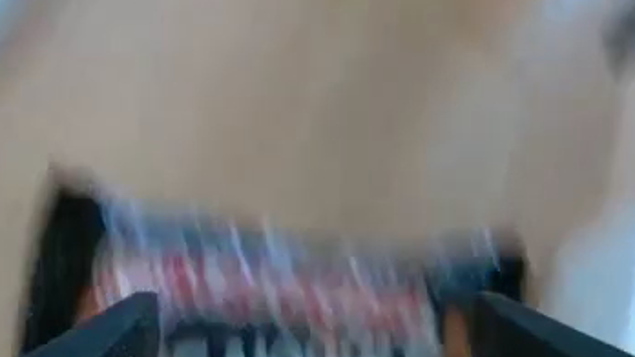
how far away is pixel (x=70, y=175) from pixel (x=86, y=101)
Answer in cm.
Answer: Straight line: 3.1 centimeters.
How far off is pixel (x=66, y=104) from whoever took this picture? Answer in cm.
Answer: That's 20.6 centimeters.
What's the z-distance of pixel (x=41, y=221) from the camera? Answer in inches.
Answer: About 7.3 inches from the camera.
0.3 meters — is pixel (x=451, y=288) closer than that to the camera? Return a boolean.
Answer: true
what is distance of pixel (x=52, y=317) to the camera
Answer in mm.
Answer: Approximately 172 millimeters.
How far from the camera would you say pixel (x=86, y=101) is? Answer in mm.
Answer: Around 209 millimeters.
